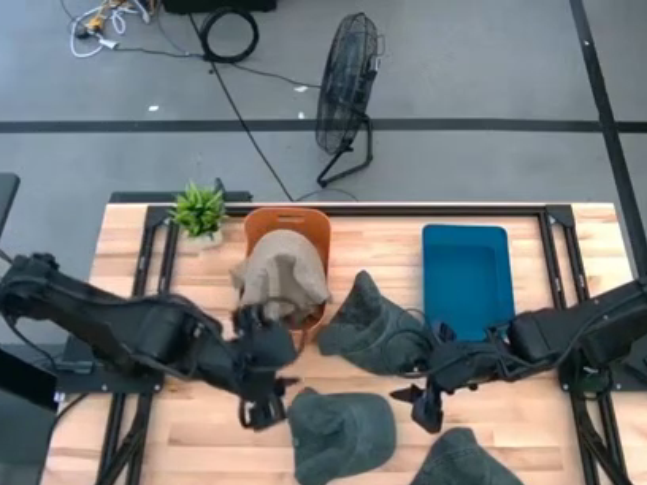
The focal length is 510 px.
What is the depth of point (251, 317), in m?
0.730
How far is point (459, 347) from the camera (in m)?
0.660
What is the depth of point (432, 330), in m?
0.817
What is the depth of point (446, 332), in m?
0.827
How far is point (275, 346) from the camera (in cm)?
66.8
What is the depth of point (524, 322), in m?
0.679
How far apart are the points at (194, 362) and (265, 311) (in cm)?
17.0
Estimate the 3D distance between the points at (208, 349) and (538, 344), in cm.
42.0
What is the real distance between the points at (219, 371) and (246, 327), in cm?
16.2
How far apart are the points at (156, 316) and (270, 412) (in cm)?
20.1
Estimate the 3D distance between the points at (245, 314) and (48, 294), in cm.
24.9
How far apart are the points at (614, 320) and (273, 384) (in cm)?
46.3
